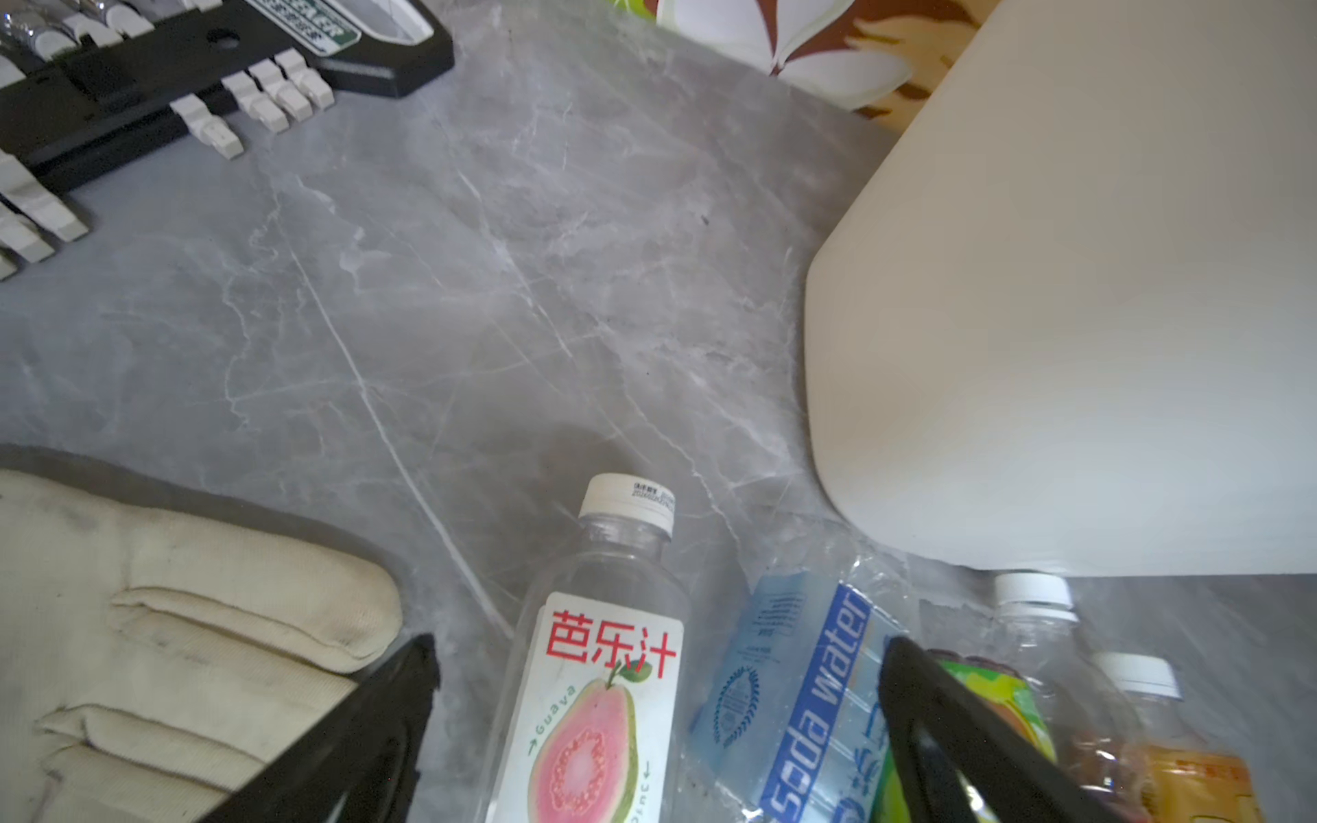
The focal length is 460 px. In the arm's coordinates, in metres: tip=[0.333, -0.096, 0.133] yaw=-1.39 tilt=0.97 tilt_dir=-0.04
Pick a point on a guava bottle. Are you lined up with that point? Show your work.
Guava bottle: pixel (592, 684)
Spot straight below the gripper: (590, 661)
Gap right in the image ≈ 0.001 m
Gap up in the image ≈ -0.006 m
Image right, in the arm's axes = (cos(yaw), sin(yaw)) = (cos(-1.39), sin(-1.39)) = (0.180, -0.984)
Image up, in the arm's axes = (-sin(yaw), cos(yaw)) = (0.984, 0.180)
Move = gap right * image right + gap up * image up = 0.001 * (0.180, -0.984) + (-0.006) * (0.984, 0.180) = (-0.006, -0.002) m
Target = tip + move = (0.333, -0.096) + (-0.006, -0.002) = (0.327, -0.098) m
Length of the move = sqrt((-0.006)^2 + (-0.002)^2) = 0.006 m
Lined up (within 0.02 m)? 0.006 < 0.02, so yes
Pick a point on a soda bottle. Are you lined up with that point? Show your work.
Soda bottle: pixel (806, 697)
Spot straight below the gripper: (590, 661)
Gap right in the image ≈ 0.074 m
Gap up in the image ≈ -0.011 m
Image right, in the arm's axes = (cos(yaw), sin(yaw)) = (cos(-1.39), sin(-1.39)) = (0.180, -0.984)
Image up, in the arm's axes = (-sin(yaw), cos(yaw)) = (0.984, 0.180)
Move = gap right * image right + gap up * image up = 0.074 * (0.180, -0.984) + (-0.011) * (0.984, 0.180) = (0.002, -0.075) m
Target = tip + move = (0.333, -0.096) + (0.002, -0.075) = (0.335, -0.171) m
Length of the move = sqrt(0.002^2 + (-0.075)^2) = 0.075 m
Lined up (within 0.02 m)? 0.075 >= 0.02, so no
